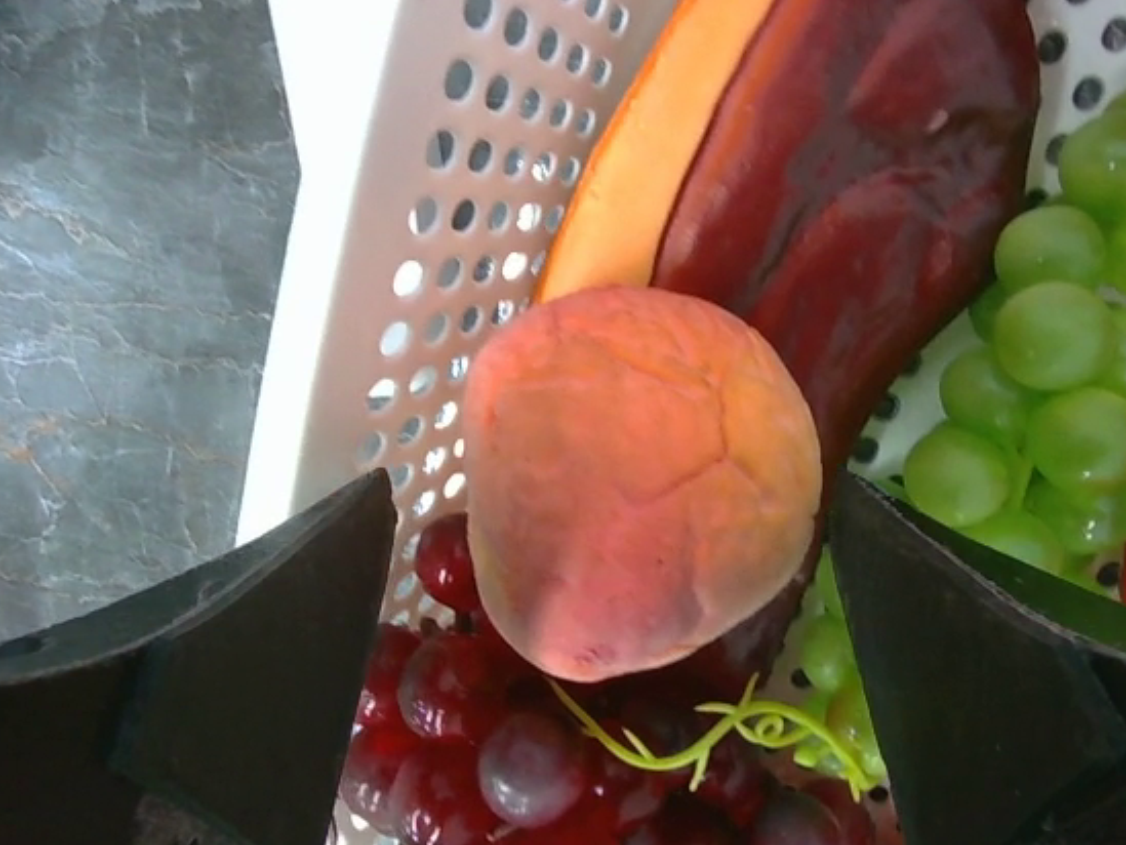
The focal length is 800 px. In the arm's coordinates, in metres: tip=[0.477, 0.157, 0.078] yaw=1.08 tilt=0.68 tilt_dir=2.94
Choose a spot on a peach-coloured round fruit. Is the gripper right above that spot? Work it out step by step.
Peach-coloured round fruit: at (645, 444)
Where the gripper would land: (609, 495)
Offset right in the image: about 0.012 m
Offset up in the image: about 0.019 m
Image right, in the arm's axes = (cos(yaw), sin(yaw)) = (cos(1.08), sin(1.08)) = (0.471, 0.882)
Image up, in the arm's axes = (-sin(yaw), cos(yaw)) = (-0.882, 0.471)
Move = offset right * image right + offset up * image up = 0.012 * (0.471, 0.882) + 0.019 * (-0.882, 0.471) = (-0.011, 0.020) m
New position = tip + move = (0.477, 0.157) + (-0.011, 0.020) = (0.466, 0.177) m
Length of the move = sqrt((-0.011)^2 + 0.020^2) = 0.023 m
Lined up (within 0.02 m)? 0.023 >= 0.02, so no
